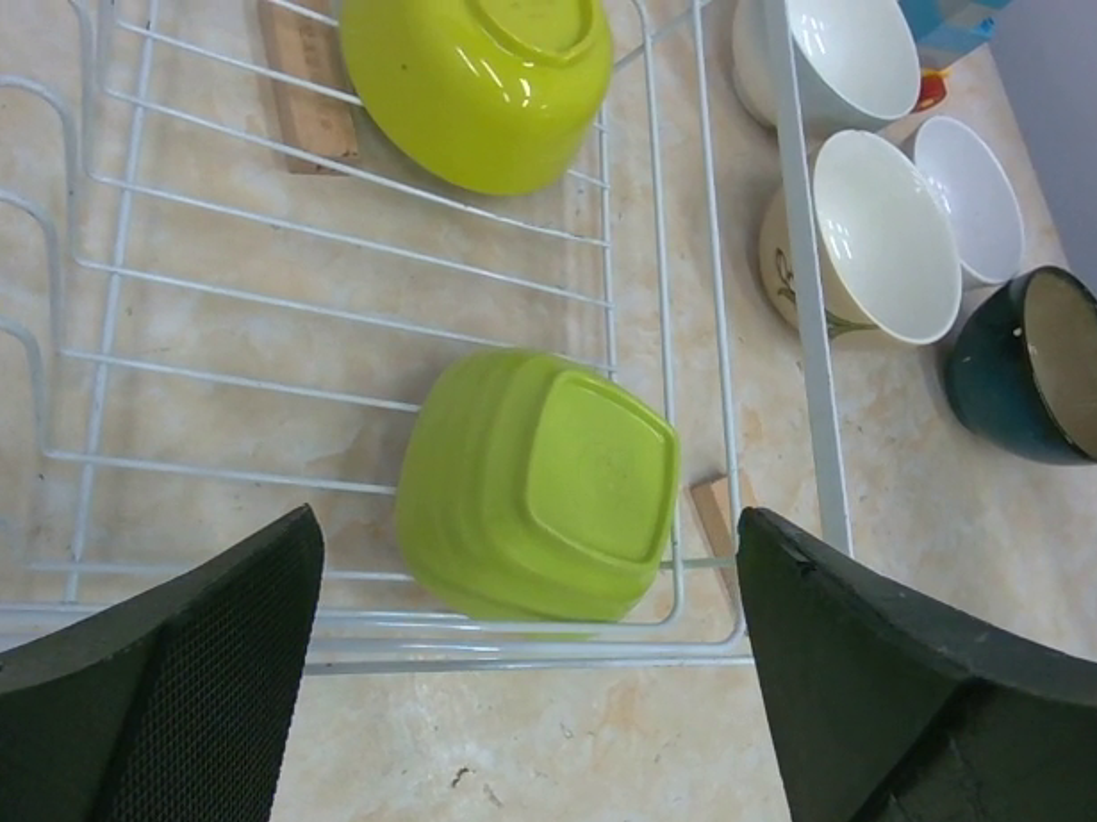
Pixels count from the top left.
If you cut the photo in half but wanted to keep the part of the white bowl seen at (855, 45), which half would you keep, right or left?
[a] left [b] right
[b]
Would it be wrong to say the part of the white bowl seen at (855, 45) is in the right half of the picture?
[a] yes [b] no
[b]
